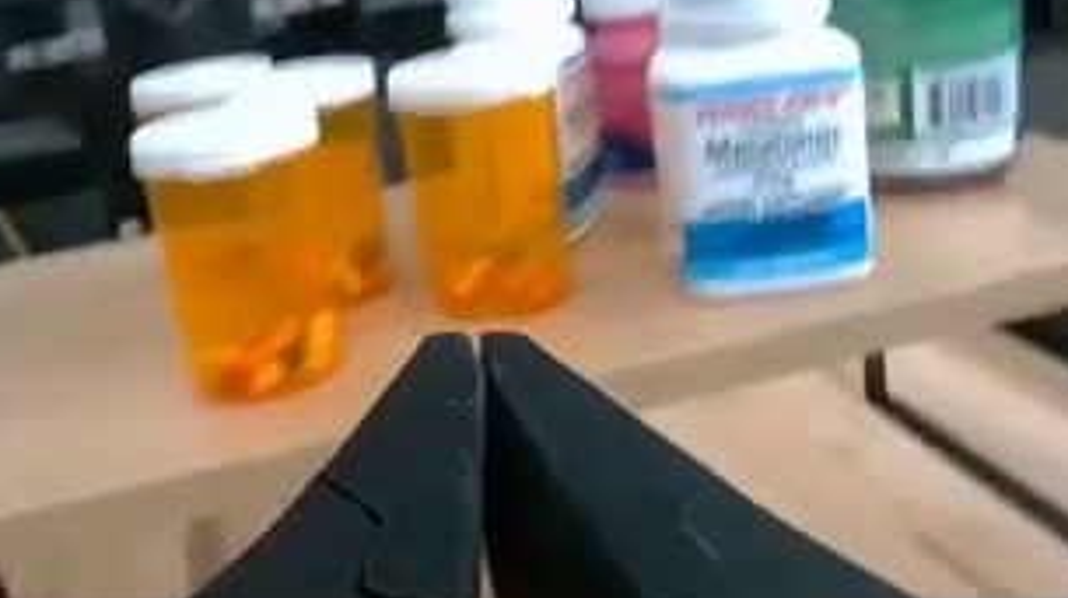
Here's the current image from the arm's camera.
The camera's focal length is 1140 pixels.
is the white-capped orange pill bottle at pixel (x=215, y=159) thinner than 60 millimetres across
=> yes
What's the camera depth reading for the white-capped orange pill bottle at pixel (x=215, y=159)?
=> 256 millimetres
